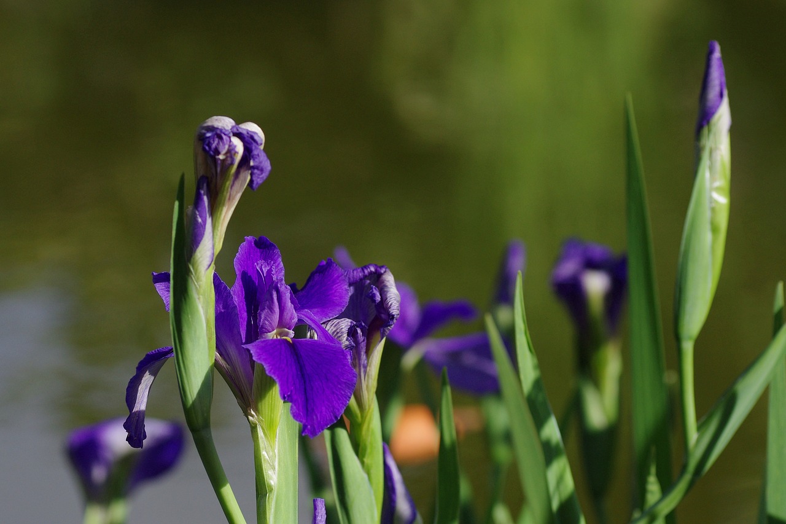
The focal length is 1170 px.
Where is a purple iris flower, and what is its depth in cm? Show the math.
Location: (268, 339)
Opposite edges: (128, 383), (345, 306)
Apparent size = sqrt((345 - 128)^2 + (383 - 306)^2) = 230 px
Real size: about 10.3 cm
Distance from the camera = focal length * real size / apparent size = 1170 * 10.3 / 230 = 52.4 cm
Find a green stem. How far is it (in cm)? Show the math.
Location: (688, 394)
Opposite edges: (685, 341), (689, 451)
Apparent size = sqrt((689 - 685)^2 + (451 - 341)^2) = 110 px
Real size: about 5.5 cm
Distance from the camera = focal length * real size / apparent size = 1170 * 5.5 / 110 = 58.5 cm
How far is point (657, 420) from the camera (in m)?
0.641
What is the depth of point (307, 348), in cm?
50.6
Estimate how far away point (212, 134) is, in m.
0.492
